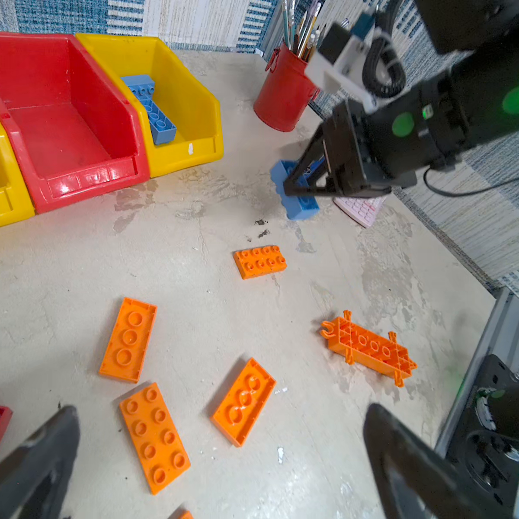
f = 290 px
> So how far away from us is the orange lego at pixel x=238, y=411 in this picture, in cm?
I'd say 25.3 cm.
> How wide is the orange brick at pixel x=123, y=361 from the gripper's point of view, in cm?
The orange brick at pixel x=123, y=361: about 3.2 cm.
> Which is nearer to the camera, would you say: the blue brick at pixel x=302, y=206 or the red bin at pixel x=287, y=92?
That would be the blue brick.
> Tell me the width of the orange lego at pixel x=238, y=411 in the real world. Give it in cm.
That'd be about 3.2 cm.
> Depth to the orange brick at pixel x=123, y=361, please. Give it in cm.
I'd say 24.3 cm.
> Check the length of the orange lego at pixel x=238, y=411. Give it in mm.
Roughly 65 mm at its longest.
